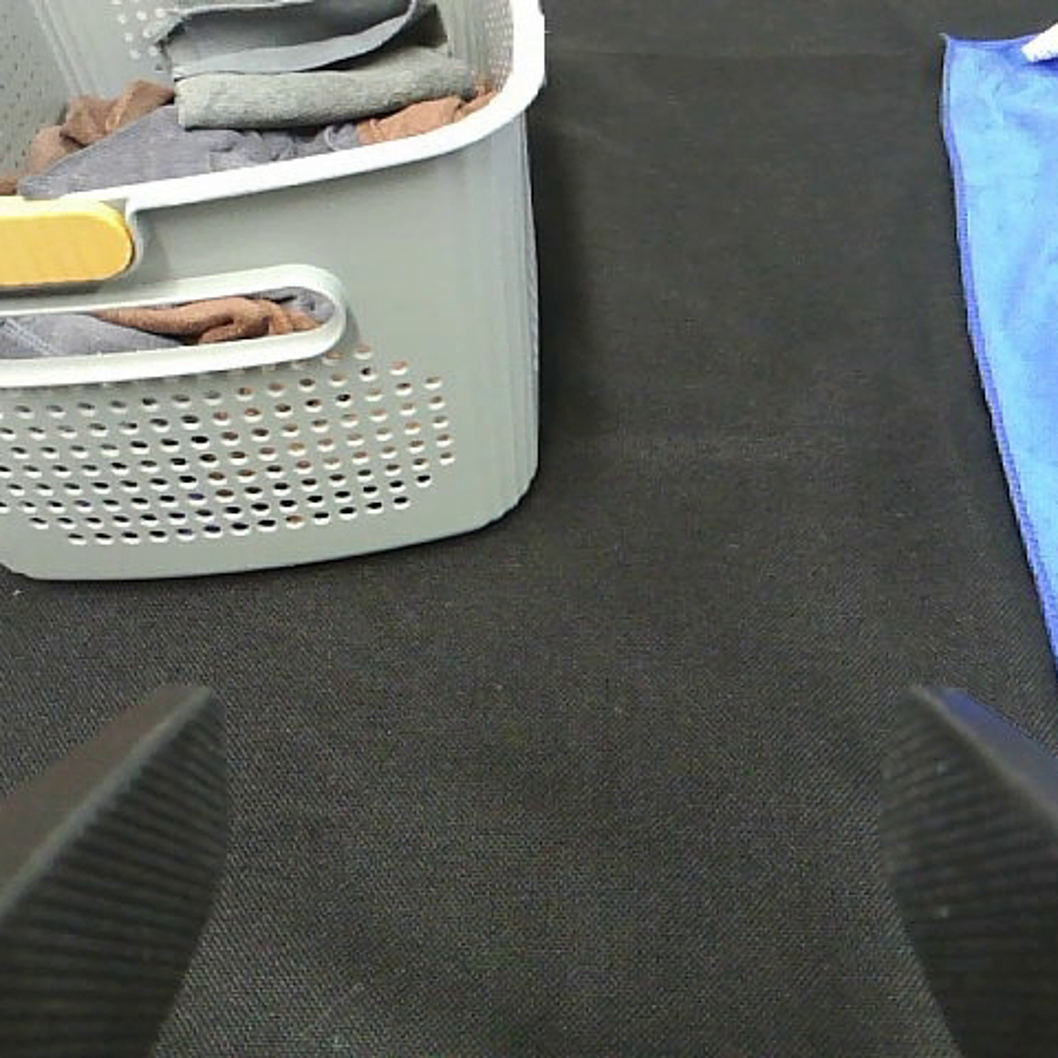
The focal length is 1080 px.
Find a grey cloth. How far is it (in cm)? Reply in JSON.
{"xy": [397, 78], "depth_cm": 57.3}
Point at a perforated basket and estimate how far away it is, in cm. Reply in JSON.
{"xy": [373, 430], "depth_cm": 38.6}
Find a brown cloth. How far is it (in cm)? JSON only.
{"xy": [426, 111], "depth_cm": 56.6}
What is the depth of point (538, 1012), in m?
0.335
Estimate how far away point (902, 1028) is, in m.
0.327
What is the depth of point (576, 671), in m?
0.410
